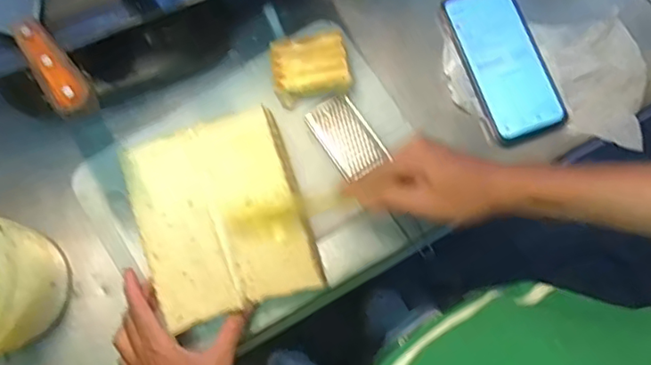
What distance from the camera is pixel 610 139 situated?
1.934 ft

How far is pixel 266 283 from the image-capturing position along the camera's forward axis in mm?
536

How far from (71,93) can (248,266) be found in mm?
217

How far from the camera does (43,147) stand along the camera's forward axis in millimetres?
577

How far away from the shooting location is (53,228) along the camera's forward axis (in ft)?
1.864

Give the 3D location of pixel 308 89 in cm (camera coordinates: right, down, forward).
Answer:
(-1.7, -9.3, 57.5)

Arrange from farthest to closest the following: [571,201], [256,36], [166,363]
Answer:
1. [256,36]
2. [166,363]
3. [571,201]

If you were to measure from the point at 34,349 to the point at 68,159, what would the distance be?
18.6 centimetres

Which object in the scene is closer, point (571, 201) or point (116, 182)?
point (571, 201)

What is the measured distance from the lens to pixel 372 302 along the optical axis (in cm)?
126.9

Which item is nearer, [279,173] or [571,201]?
[571,201]

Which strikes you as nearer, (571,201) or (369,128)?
(571,201)

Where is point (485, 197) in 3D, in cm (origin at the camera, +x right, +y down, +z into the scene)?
(12.8, 1.2, 46.2)

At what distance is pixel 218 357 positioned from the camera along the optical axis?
0.505 metres

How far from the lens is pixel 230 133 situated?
558mm

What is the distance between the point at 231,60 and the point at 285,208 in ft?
0.594

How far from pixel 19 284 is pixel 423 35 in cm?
45.3

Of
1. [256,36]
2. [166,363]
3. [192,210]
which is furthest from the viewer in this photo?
[256,36]

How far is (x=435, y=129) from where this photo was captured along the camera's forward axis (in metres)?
0.607

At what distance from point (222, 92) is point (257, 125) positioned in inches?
2.93

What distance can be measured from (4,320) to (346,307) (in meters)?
0.872

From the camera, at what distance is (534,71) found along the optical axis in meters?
0.608

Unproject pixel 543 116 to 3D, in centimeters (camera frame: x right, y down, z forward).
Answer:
(22.6, -6.9, 59.7)
